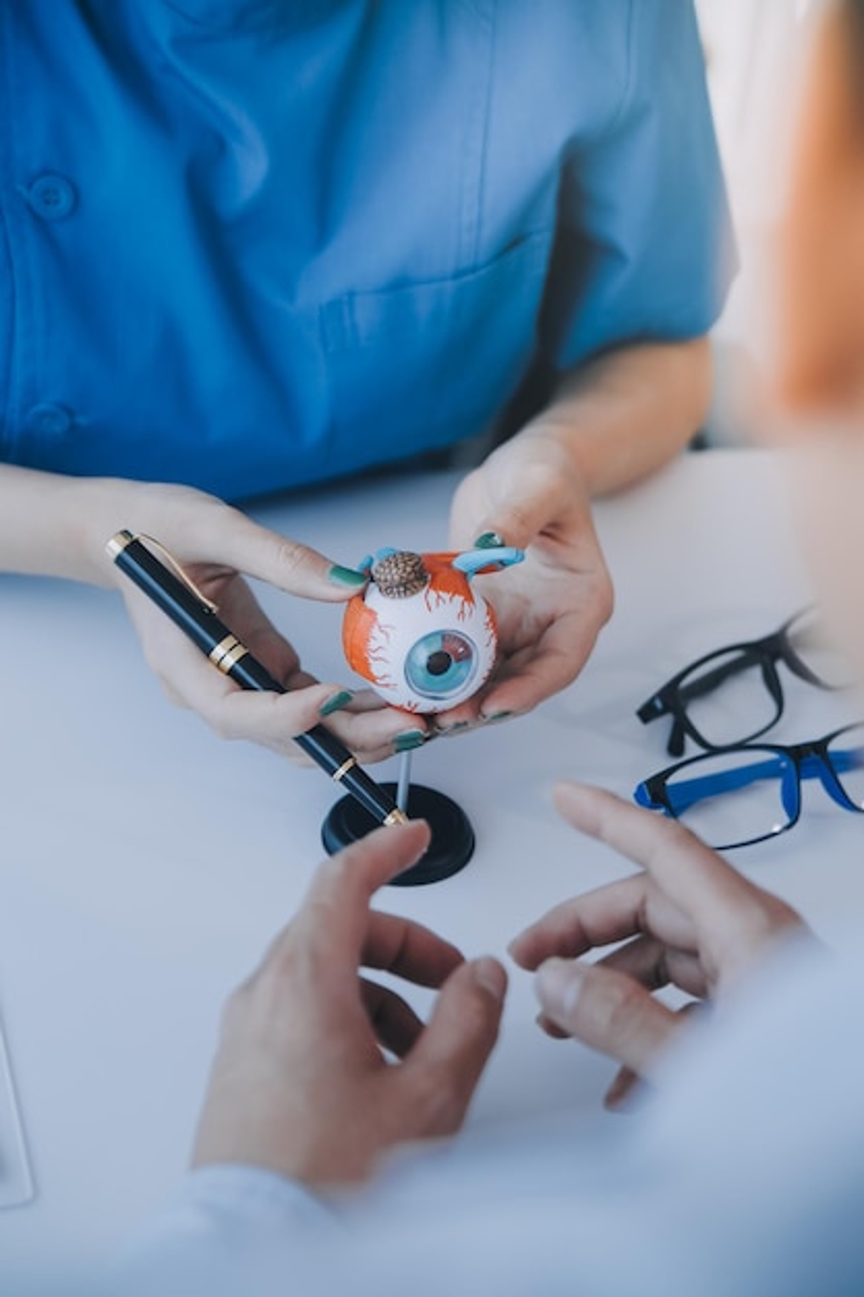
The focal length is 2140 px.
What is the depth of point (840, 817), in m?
0.761
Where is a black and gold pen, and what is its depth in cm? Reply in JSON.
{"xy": [241, 664], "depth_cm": 74.0}
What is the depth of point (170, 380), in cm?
85.5
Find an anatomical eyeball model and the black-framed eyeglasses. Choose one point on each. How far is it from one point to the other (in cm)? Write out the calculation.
Anatomical eyeball model: at (423, 626), depth ≈ 70.4 cm
Black-framed eyeglasses: at (744, 686), depth ≈ 82.5 cm
Offset in the image plane ≈ 12.5 cm
Depth offset = 82.5 - 70.4 = 12.1 cm
Distance = sqrt(offset in the image plane^2 + depth offset^2) = sqrt(12.5^2 + 12.1^2) = 17.4 cm
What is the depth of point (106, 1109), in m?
0.638
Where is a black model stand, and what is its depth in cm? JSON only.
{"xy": [417, 809], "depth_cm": 74.7}
